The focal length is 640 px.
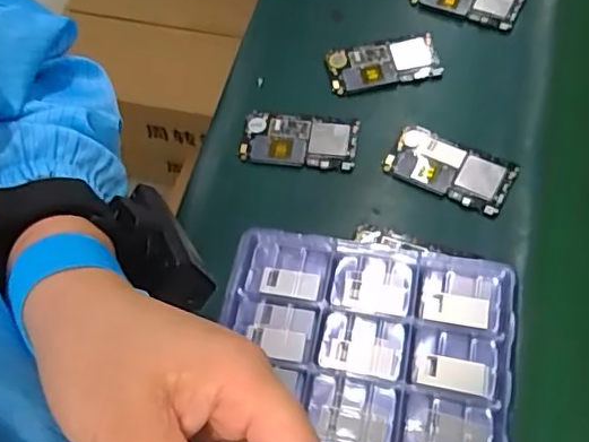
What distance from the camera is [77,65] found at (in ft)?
1.073

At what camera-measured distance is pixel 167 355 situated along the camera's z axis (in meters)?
0.210

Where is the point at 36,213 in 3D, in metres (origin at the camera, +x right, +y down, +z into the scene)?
(-0.105, -0.003, 0.254)

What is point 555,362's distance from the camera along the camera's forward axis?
632 millimetres

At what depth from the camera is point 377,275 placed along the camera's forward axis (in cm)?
46.9

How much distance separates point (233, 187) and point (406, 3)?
0.296 m

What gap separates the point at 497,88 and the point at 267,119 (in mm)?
245

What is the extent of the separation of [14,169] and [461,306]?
0.308 metres

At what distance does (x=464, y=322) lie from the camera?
0.443 meters

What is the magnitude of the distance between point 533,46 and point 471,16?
7.4 centimetres

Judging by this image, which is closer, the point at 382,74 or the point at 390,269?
the point at 390,269

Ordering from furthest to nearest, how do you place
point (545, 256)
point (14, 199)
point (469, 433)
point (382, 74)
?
point (382, 74)
point (545, 256)
point (469, 433)
point (14, 199)

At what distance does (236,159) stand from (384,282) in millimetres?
267

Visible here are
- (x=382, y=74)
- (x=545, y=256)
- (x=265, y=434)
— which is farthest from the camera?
(x=382, y=74)

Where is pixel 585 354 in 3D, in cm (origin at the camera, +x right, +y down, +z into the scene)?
(27.9, 12.9, 62.2)

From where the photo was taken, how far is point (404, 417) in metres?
0.421

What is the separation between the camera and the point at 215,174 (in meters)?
0.671

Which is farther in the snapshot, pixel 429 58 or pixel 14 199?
pixel 429 58

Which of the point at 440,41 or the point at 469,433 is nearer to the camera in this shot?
the point at 469,433

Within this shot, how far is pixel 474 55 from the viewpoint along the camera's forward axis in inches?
27.66

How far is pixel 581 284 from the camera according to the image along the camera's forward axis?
0.620 m

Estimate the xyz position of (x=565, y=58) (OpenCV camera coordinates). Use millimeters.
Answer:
(287, -173, 687)
